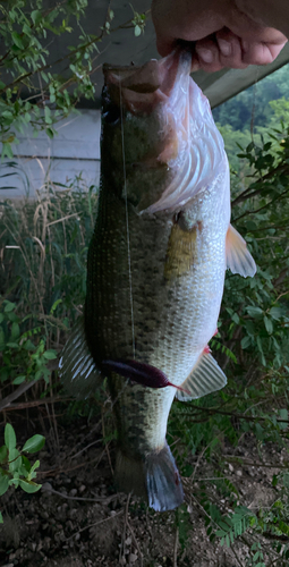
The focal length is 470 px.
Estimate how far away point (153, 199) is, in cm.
39.7
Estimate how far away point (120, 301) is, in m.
0.427
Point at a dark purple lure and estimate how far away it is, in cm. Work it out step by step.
Pixel: (139, 373)
Endpoints: (102, 361), (188, 392)
Size in pixels = sqrt((188 - 102)^2 + (392 - 361)^2) = 91 px
Real size: about 8.5 cm
Depth = focal length * real size / size in pixels = 470 * 8.5 / 91 = 43.9 cm
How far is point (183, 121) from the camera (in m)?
0.389
